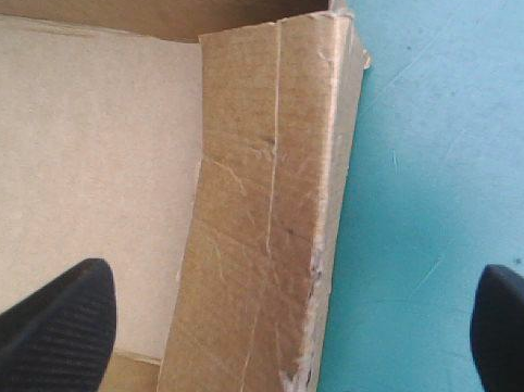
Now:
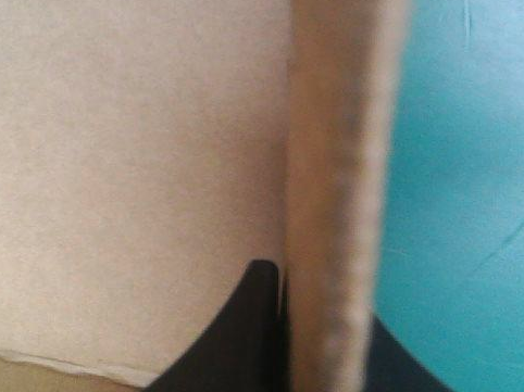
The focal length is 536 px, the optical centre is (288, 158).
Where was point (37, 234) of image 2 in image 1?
[166, 267]
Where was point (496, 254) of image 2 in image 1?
[420, 282]
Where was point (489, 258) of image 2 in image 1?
[416, 285]
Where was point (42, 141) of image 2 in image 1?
[181, 213]
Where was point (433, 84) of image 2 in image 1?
[383, 188]
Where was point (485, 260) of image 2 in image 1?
[414, 285]
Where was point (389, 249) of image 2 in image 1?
[363, 279]
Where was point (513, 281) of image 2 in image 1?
[430, 299]
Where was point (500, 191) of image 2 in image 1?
[419, 245]
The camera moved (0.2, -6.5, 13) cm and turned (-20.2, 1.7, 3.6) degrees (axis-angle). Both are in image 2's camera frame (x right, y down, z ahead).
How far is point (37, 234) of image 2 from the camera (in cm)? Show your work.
Match in image 1: (166, 267)
Lens distortion: small
Corrected for the turn = (166, 267) rotated by (20.2, -1.7, -3.6) degrees = (152, 84)
Parallax in y = 84 − 234 = -150 px
Pixels from centre = 84 − 158 = -74 px
Depth = (focal length × move down − pixels from centre × move ahead) ÷ parallax = (536 × (-6.5) − (-74) × 13) ÷ (-150) = (-3484 − (-962)) ÷ (-150) = -2522 ÷ (-150) = 16.8 cm
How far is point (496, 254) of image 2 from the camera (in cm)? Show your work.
Match in image 1: (420, 282)
Lens distortion: small
Corrected for the turn = (420, 282) rotated by (20.2, -1.7, -3.6) degrees = (403, 83)
Parallax in y = 83 − 254 = -171 px
Pixels from centre = 83 − 158 = -75 px
Depth = (focal length × move down − pixels from centre × move ahead) ÷ parallax = (536 × (-6.5) − (-75) × 13) ÷ (-171) = (-3484 − (-975)) ÷ (-171) = -2509 ÷ (-171) = 14.7 cm
